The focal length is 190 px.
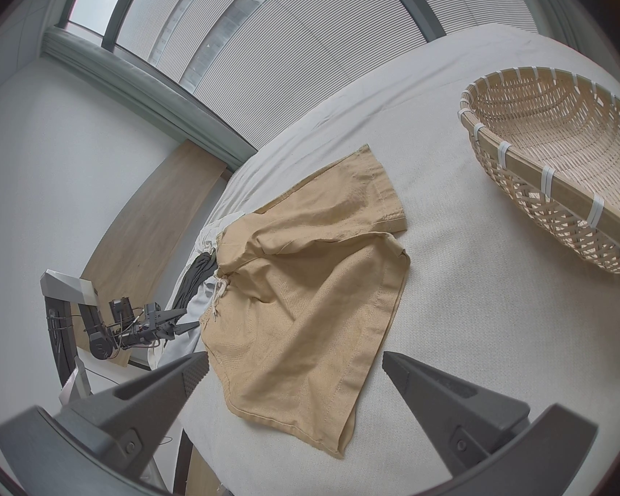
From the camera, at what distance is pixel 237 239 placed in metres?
0.370

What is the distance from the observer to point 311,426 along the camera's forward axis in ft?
0.473

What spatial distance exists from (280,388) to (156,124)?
177.1 centimetres

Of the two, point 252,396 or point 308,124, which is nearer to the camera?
point 252,396

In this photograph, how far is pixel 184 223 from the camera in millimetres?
1006

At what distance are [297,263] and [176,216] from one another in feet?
3.590

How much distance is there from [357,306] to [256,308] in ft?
0.626

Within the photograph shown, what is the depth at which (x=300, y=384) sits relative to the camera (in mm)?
176

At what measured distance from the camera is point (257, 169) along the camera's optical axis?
862 mm

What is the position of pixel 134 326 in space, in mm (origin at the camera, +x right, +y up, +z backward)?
(-435, -191, -328)

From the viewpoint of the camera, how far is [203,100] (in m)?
1.032

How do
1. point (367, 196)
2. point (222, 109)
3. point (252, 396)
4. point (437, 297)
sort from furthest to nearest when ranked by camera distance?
point (222, 109) → point (367, 196) → point (252, 396) → point (437, 297)

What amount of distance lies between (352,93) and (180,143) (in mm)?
1295

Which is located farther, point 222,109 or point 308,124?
point 222,109

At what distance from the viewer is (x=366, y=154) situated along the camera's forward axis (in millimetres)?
332

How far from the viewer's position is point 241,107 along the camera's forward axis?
3.552 feet

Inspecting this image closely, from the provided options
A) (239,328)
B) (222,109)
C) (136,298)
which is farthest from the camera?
(222,109)

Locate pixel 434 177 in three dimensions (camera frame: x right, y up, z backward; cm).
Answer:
(15.7, 9.0, -20.7)

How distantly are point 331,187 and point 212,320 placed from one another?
389 mm

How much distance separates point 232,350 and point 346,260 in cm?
25.6

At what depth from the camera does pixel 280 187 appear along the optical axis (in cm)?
52.7

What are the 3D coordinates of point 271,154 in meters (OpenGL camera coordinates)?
(-0.178, 0.449, -0.847)

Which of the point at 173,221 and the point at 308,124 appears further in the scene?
the point at 173,221
